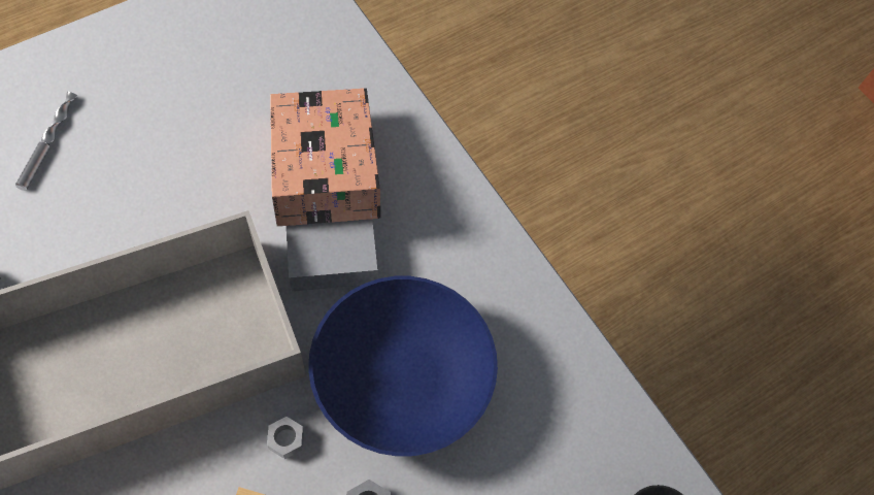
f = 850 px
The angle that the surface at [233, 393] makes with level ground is 90°.
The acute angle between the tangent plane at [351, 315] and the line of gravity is 34°.
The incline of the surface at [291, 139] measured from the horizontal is 14°.
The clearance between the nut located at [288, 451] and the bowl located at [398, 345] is 0.026 metres.
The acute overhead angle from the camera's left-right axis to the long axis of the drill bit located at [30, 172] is 76°.
